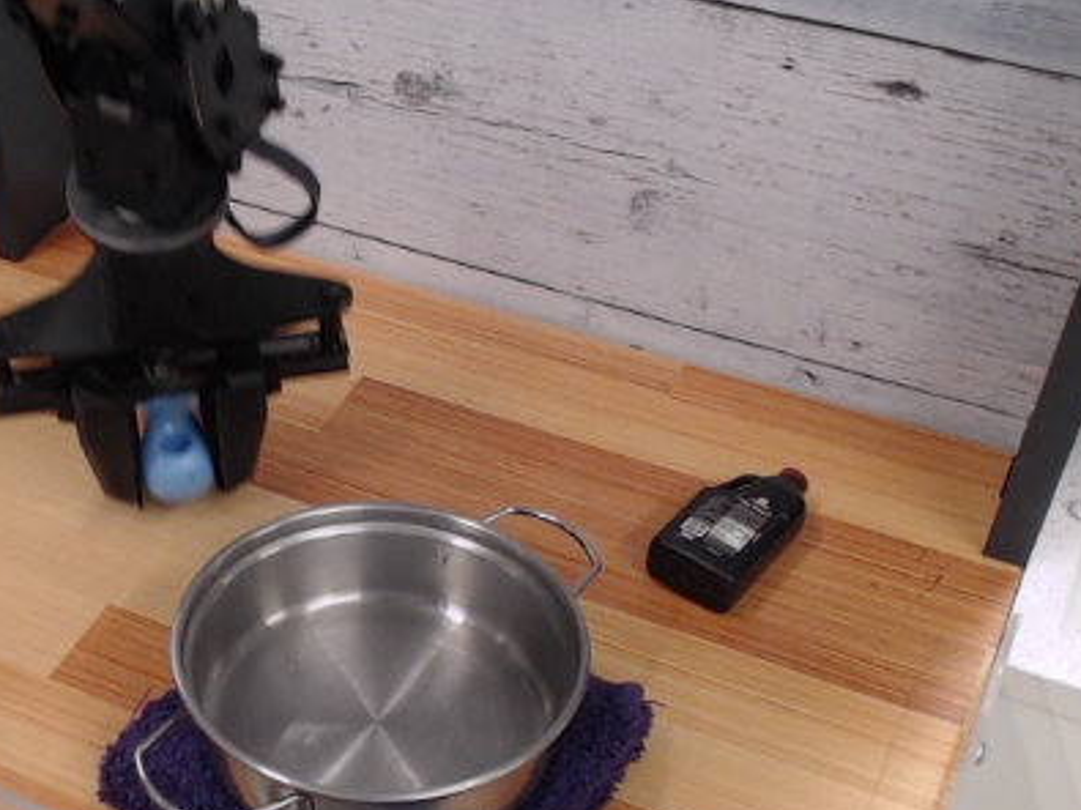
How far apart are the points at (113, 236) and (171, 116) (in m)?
0.038
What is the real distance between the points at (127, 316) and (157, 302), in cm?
0.9
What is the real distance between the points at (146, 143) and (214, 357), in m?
0.089
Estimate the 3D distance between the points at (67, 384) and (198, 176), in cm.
8.2
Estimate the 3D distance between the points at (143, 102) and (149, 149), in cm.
1.1
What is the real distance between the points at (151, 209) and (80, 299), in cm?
5.7
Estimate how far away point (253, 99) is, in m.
0.401
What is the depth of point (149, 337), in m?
0.442
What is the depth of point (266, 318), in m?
0.450
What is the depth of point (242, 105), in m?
0.396
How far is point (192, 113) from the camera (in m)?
0.389
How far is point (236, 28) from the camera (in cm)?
37.7
